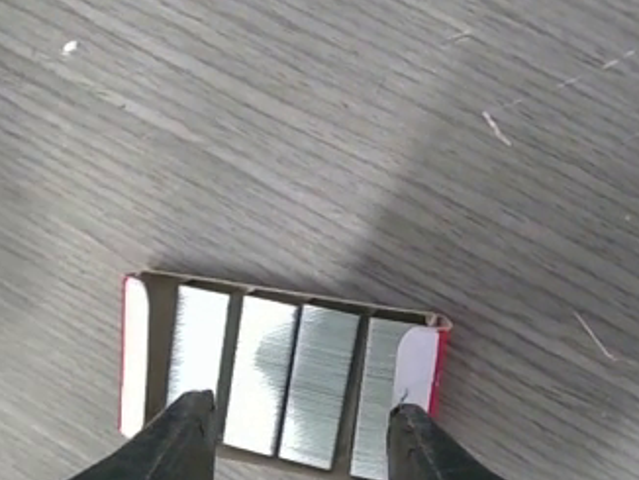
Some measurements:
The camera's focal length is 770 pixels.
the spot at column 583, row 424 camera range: 160 millimeters
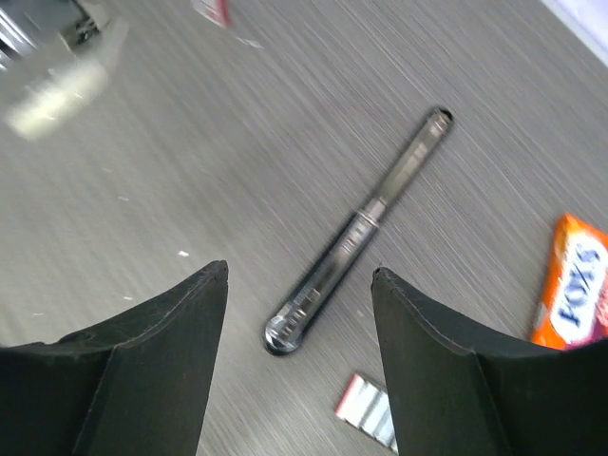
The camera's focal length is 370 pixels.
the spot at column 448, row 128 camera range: 393 millimeters
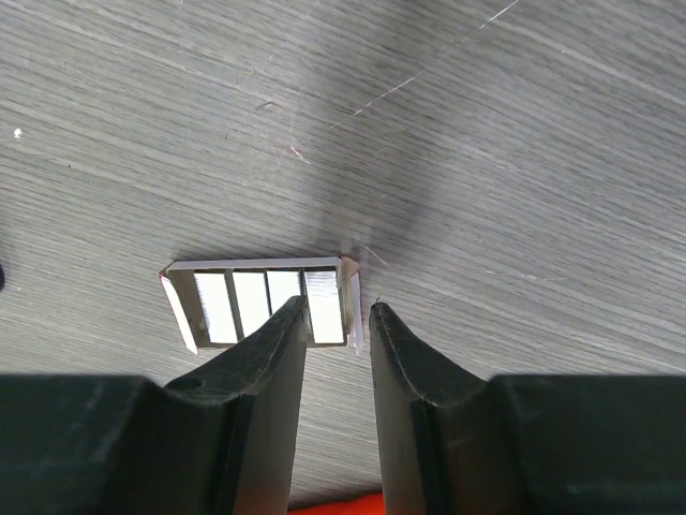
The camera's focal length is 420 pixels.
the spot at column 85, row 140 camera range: 141 millimeters
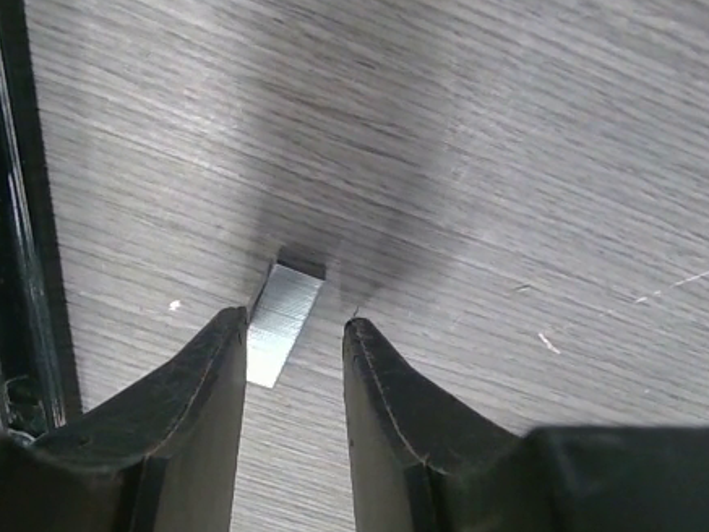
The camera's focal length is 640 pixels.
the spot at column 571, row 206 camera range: 146 millimeters
